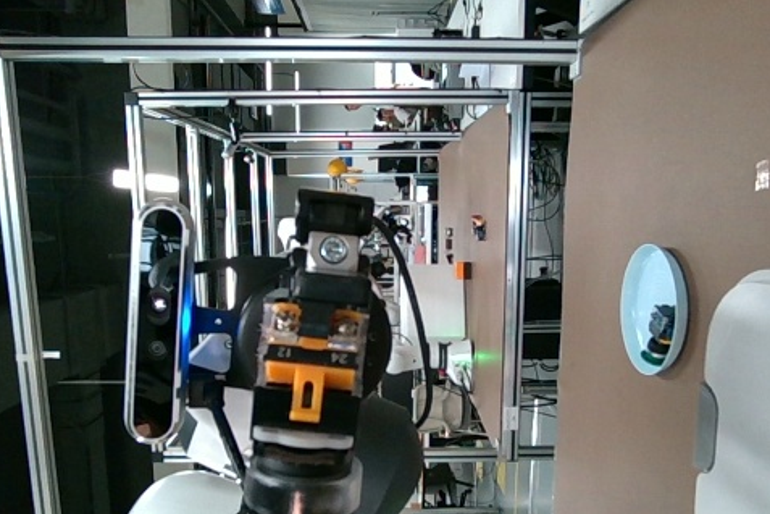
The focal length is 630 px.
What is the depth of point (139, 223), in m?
0.195
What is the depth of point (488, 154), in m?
2.280
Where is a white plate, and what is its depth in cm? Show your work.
Position in the image: (652, 283)
Edge pixels: (653, 246), (653, 374)
Size in pixels = 374 - 246 = 128 px
True size ≈ 17.3 cm
Distance = focal length * true size / size in pixels = 630 * 17.3 / 128 = 85.1 cm
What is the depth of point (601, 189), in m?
1.107
